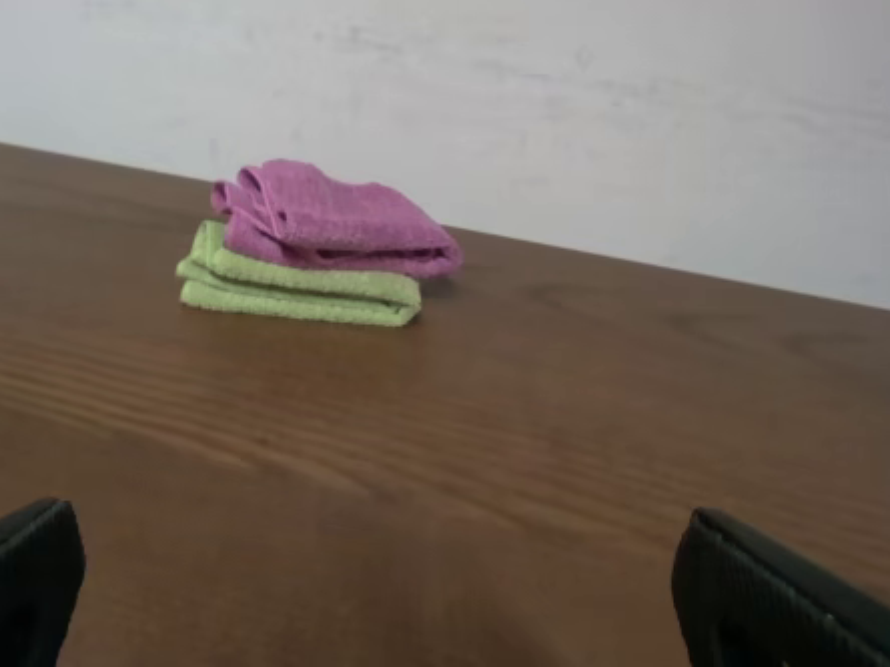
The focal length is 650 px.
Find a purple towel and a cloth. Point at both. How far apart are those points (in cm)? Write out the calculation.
Purple towel: at (313, 223), depth ≈ 42.0 cm
Cloth: at (241, 285), depth ≈ 43.7 cm
Gap across the image ≈ 6.4 cm
Depth gap = 43.7 - 42.0 = 1.7 cm
Total distance = √(gap across the image² + depth gap²) = √(6.4² + 1.7²) = 6.6 cm
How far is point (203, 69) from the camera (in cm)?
63.0
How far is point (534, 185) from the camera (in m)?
0.622
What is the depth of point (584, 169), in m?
0.607
